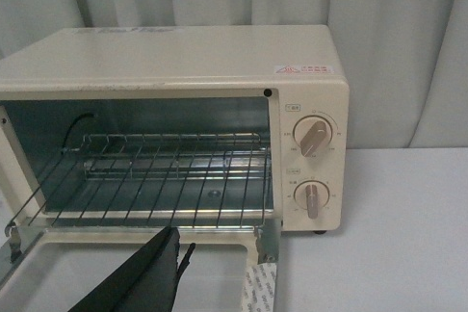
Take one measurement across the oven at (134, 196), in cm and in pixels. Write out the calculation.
True size ≈ 35.0 cm
Edge pixels: (2, 196), (341, 196)
Size in the image = 341 - 2 = 339 px
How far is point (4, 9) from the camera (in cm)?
48.7
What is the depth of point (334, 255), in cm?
43.6
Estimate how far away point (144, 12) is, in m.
0.504
